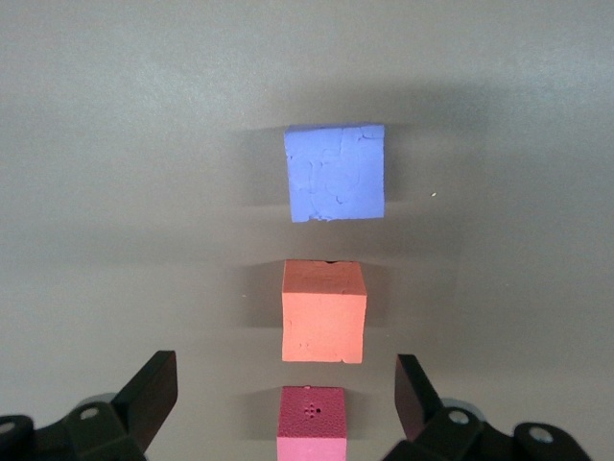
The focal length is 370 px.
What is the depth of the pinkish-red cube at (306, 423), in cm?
32.6
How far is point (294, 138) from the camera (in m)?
0.229
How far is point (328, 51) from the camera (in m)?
0.265
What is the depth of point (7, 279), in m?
0.329
